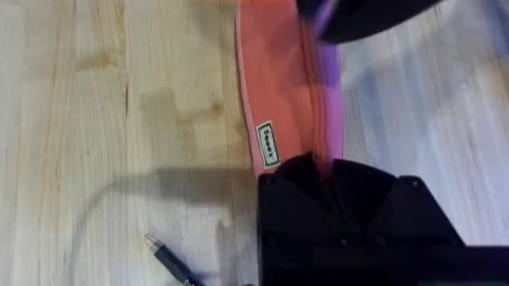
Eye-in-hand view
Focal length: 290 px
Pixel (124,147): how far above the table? 0.000 metres
